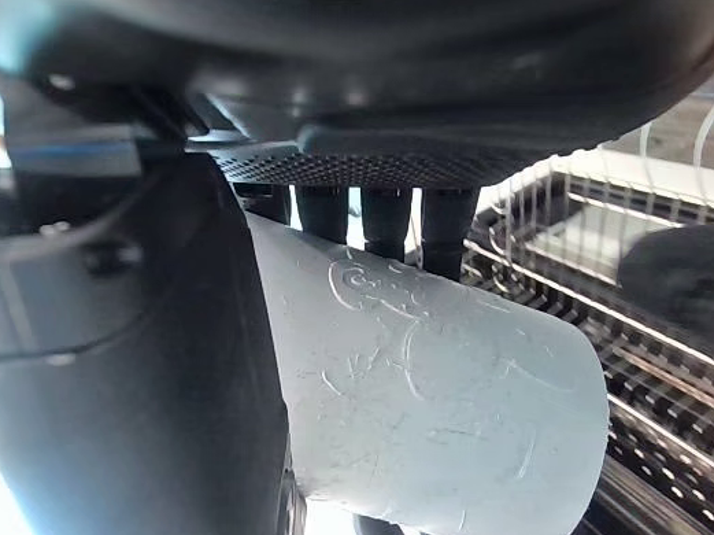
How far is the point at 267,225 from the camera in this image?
0.370 ft

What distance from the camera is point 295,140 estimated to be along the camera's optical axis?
0.07m

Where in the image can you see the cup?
[429, 391]

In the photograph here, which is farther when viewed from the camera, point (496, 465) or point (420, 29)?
point (496, 465)

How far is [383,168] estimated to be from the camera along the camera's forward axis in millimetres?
82

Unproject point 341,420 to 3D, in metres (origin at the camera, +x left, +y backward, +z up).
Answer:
(0.004, -0.104, -0.038)

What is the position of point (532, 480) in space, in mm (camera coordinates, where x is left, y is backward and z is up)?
(-40, -95, -49)

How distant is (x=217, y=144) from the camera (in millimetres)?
68

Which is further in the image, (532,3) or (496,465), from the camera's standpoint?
(496,465)

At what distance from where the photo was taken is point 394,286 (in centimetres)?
10.5

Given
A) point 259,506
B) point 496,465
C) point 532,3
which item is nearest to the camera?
point 532,3

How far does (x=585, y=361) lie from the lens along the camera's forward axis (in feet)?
0.34

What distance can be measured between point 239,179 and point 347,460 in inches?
2.78

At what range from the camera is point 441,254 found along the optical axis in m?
0.13

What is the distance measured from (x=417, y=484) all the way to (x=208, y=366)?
0.226ft

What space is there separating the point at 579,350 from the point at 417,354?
0.04m

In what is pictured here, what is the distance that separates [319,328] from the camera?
0.350 feet
